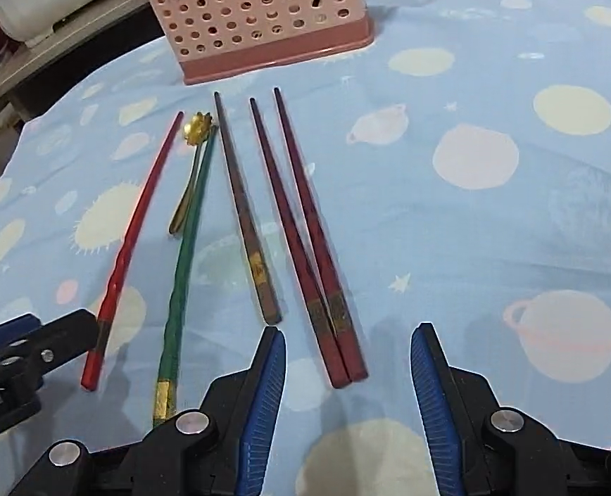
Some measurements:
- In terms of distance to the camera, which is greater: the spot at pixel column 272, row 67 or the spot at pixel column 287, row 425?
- the spot at pixel column 272, row 67
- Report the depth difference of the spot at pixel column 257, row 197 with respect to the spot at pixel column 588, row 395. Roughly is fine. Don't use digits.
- one hundred twenty-one millimetres
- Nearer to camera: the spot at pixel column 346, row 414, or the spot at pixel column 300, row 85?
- the spot at pixel column 346, row 414
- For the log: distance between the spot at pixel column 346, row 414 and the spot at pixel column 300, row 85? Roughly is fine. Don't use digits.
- two hundred forty-eight millimetres
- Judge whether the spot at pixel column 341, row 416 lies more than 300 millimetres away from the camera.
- no
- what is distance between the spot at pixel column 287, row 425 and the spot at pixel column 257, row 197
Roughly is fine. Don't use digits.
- one hundred thirty-four millimetres
